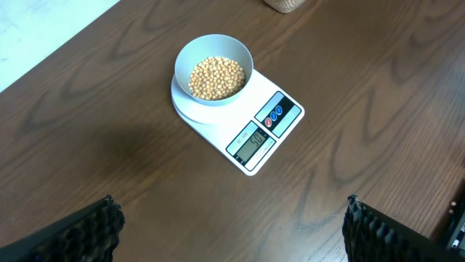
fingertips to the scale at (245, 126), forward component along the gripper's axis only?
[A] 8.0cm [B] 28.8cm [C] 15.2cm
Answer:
B
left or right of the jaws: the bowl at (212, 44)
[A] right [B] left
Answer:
B
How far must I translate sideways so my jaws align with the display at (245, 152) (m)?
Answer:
0.020m to the right.
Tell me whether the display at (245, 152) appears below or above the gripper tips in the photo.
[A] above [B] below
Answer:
A
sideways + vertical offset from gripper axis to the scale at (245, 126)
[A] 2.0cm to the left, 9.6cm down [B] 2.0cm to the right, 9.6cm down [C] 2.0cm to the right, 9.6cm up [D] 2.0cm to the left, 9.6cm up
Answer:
B
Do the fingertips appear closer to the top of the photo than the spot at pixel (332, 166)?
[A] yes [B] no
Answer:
B
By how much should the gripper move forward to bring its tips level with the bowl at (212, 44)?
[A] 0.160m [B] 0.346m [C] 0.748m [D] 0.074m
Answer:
B
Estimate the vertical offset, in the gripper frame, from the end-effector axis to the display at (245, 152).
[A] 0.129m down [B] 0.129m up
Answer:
A
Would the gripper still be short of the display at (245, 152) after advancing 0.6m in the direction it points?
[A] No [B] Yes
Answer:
A
